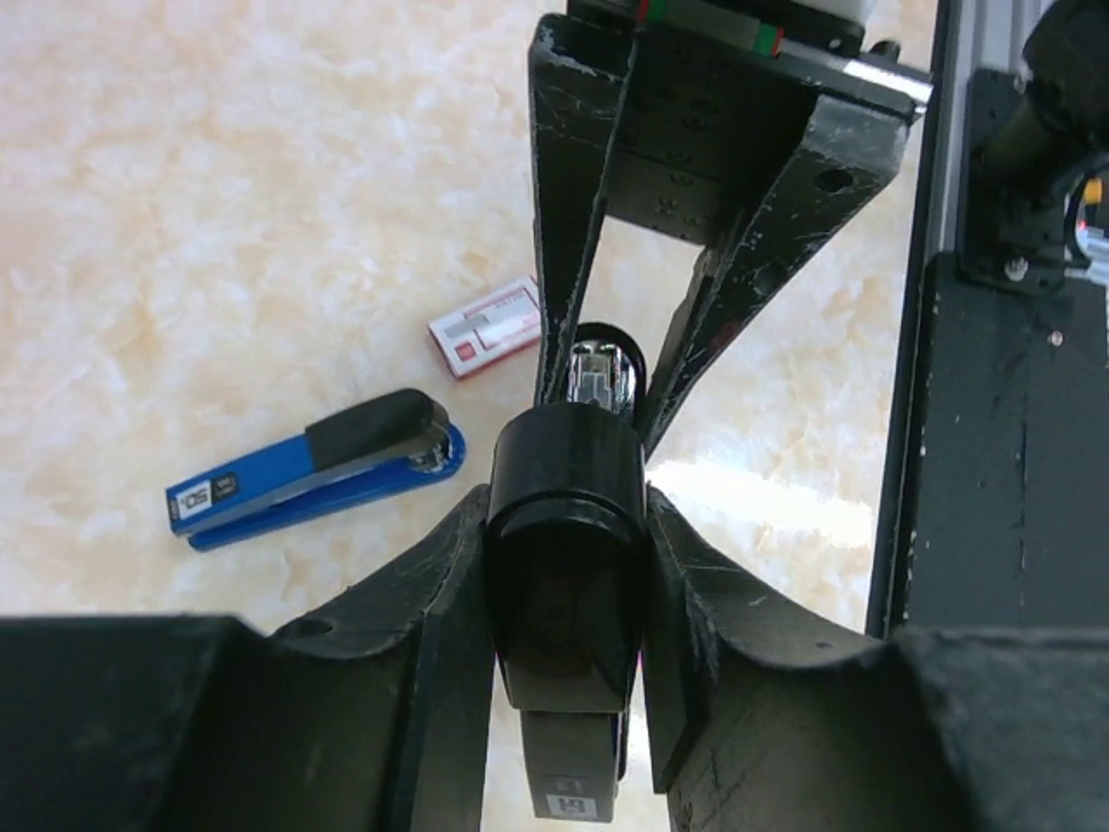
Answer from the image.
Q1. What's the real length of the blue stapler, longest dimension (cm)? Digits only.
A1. 14.6

